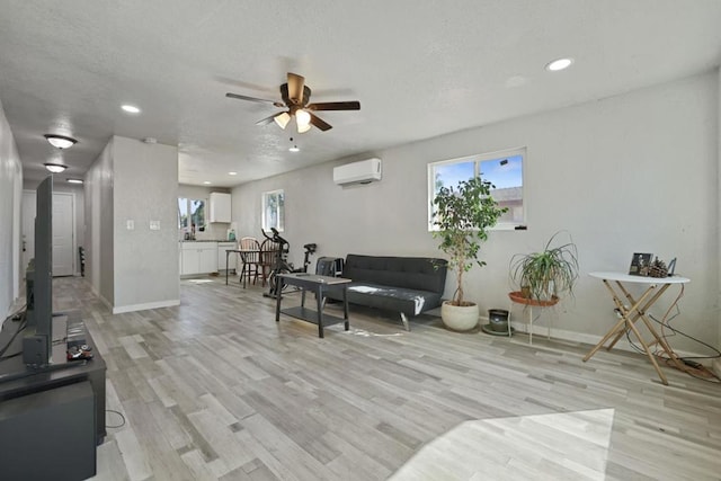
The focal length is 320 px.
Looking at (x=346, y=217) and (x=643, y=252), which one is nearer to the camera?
(x=643, y=252)

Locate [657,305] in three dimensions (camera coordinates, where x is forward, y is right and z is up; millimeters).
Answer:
(2836, 2637, -580)

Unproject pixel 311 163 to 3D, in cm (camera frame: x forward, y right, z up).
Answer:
(601, -92, 144)

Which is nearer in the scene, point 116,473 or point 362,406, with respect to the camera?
point 116,473

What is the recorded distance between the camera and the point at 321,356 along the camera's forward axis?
9.29 ft

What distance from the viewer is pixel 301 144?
15.5 feet

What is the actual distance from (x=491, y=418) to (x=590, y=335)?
1.99 m

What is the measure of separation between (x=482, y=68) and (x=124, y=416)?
3435 mm

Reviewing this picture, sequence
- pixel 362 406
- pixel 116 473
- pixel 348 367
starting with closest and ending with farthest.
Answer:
pixel 116 473, pixel 362 406, pixel 348 367

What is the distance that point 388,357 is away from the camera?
2820 millimetres

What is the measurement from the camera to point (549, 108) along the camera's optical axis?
333 cm

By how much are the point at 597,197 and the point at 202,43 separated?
3646mm

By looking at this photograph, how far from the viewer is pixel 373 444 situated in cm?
165

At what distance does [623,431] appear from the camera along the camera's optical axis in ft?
5.74

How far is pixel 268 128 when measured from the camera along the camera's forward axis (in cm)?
400

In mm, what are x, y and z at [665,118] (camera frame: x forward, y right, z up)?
(2793, 2666, 1064)

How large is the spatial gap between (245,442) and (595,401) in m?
2.16

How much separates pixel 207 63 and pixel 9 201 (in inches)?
133

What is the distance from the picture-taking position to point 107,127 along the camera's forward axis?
3934mm

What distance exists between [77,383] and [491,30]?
302cm

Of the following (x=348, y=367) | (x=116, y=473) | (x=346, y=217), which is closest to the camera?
(x=116, y=473)

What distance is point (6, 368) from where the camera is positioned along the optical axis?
1432 millimetres

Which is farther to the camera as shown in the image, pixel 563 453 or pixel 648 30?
pixel 648 30
